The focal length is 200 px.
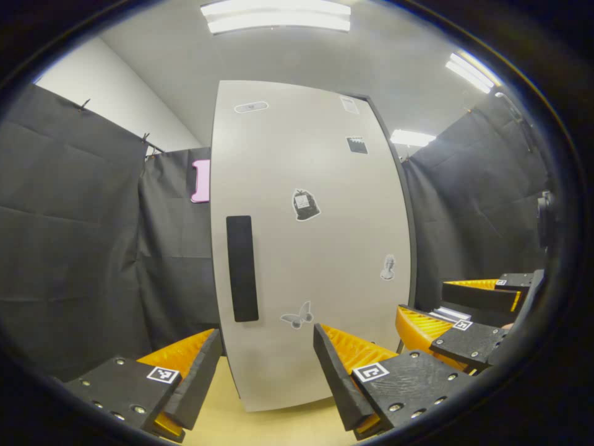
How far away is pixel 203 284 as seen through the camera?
2.894 ft

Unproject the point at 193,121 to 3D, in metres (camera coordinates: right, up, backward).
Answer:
(-1.421, 1.705, -2.236)

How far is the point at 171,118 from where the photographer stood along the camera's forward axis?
175.7 centimetres

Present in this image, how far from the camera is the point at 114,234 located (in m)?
0.694

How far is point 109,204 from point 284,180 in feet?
3.390

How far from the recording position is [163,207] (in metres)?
0.967

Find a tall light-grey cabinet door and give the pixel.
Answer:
[310,248]

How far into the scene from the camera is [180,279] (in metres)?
0.858

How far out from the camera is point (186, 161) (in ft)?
3.722

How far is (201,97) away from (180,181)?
5.622ft

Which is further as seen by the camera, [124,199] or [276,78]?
[276,78]

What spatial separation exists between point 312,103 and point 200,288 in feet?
3.278

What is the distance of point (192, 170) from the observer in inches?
44.18

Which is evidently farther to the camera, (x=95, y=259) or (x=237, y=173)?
(x=95, y=259)

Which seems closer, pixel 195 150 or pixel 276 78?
pixel 195 150

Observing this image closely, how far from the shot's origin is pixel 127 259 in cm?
74.7

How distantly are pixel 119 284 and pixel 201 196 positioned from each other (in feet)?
2.493

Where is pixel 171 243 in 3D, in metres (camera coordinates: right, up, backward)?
(-0.673, -0.125, -0.905)
